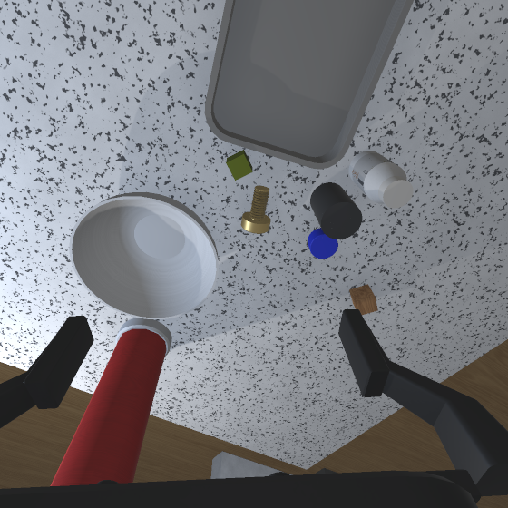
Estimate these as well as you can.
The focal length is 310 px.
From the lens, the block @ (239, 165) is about 0.36 m away.
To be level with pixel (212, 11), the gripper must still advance 0.30 m.
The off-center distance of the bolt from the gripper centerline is 0.03 m right.
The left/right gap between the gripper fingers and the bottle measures 0.16 m right.
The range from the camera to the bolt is 0.39 m.
